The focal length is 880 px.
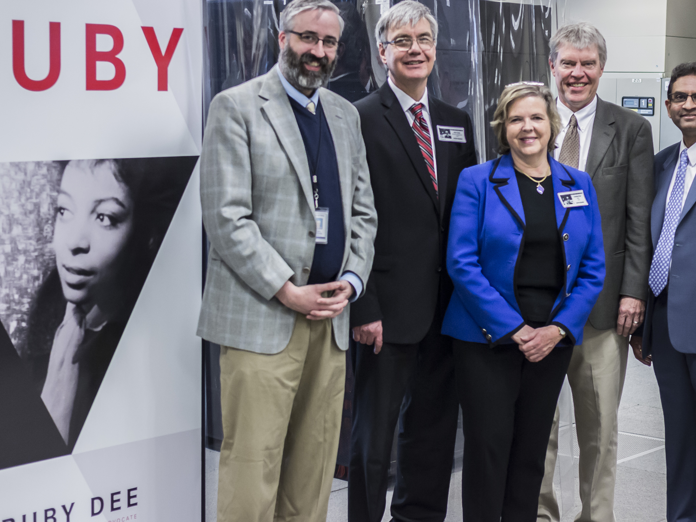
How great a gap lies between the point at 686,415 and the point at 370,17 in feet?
5.68

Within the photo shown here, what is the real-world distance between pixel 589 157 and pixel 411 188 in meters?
0.66

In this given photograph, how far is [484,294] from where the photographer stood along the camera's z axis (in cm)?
242

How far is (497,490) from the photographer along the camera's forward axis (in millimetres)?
2552

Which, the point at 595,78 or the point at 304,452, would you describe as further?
the point at 595,78

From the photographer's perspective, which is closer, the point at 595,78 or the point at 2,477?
the point at 2,477

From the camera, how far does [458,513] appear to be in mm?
3272

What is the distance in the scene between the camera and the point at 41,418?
86.9 inches

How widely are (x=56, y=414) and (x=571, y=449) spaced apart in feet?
6.51

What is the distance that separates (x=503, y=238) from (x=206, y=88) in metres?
0.94

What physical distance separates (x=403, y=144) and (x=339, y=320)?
22.3 inches

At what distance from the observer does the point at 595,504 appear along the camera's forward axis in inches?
114

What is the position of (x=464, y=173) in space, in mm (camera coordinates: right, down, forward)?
(338, -255, 2540)

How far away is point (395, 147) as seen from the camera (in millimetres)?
2555

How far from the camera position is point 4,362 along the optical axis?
7.00 feet

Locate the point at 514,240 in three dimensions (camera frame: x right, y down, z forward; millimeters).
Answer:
(462, -58, 2436)

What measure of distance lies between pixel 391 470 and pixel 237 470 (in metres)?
1.39

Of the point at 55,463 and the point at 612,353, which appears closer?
the point at 55,463

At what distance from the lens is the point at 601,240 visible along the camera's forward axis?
2.57 m

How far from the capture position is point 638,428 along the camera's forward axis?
4.38m

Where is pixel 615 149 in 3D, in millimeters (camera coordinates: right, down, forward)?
(864, -359, 2817)

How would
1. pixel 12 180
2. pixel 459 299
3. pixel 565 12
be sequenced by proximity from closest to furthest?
pixel 12 180, pixel 459 299, pixel 565 12

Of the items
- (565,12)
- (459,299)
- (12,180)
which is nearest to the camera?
(12,180)
